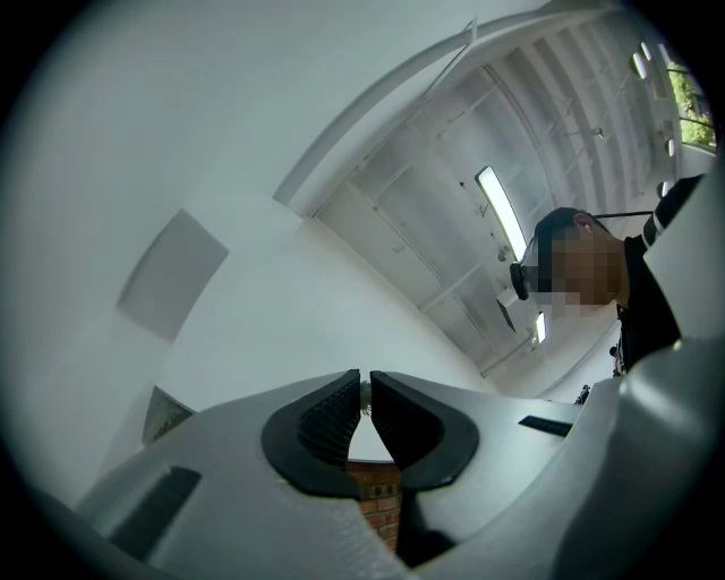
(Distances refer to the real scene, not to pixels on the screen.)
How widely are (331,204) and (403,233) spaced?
2.792 feet

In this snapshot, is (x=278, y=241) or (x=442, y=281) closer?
(x=278, y=241)

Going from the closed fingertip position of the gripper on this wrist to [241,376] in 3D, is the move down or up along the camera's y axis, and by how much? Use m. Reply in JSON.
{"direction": "down", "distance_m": 0.158}

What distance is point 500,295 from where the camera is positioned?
205.6 cm

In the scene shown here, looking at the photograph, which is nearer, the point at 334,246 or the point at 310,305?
the point at 310,305

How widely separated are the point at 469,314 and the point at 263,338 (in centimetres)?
274.7

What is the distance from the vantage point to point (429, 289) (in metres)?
2.10

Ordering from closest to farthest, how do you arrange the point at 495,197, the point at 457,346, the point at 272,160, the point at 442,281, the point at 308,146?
1. the point at 272,160
2. the point at 308,146
3. the point at 495,197
4. the point at 442,281
5. the point at 457,346

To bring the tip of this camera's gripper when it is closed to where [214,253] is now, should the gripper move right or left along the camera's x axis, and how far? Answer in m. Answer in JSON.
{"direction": "left", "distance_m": 0.284}

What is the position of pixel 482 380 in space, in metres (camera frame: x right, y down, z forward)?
(2.089, 1.639, 2.418)

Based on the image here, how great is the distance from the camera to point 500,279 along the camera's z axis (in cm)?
219.5

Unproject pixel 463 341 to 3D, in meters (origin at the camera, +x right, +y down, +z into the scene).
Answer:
(1.723, 0.936, 2.592)

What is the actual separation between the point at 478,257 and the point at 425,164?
139.2 centimetres

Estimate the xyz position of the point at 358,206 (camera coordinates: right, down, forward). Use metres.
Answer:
(-0.041, -0.809, 1.632)

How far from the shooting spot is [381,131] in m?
1.09

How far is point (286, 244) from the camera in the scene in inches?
30.31

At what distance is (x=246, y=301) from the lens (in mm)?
471

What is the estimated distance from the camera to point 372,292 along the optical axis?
1.36 m

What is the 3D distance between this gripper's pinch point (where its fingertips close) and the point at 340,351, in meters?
0.58

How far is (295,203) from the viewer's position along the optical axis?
0.79 meters

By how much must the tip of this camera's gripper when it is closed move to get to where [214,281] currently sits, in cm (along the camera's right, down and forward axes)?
(-30.1, -6.4, 16.7)

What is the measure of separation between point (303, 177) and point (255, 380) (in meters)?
0.76

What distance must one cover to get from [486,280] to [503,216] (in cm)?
112.2

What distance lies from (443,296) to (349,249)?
4.229 ft

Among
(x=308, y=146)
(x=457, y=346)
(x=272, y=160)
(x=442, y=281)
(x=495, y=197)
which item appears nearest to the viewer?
(x=272, y=160)

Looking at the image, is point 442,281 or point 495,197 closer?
point 495,197

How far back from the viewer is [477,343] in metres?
2.65
